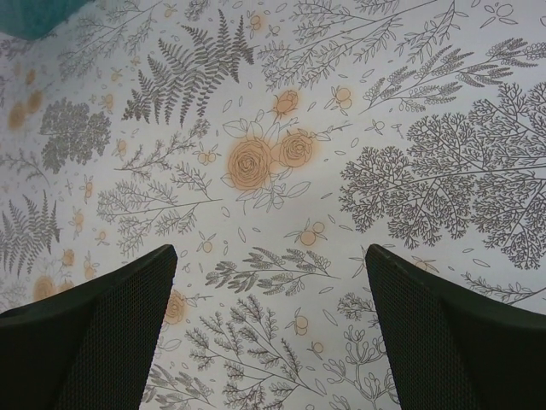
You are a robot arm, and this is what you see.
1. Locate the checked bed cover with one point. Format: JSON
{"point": null}
2. Give the pixel coordinates of the floral table cover. Format: JSON
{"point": [273, 162]}
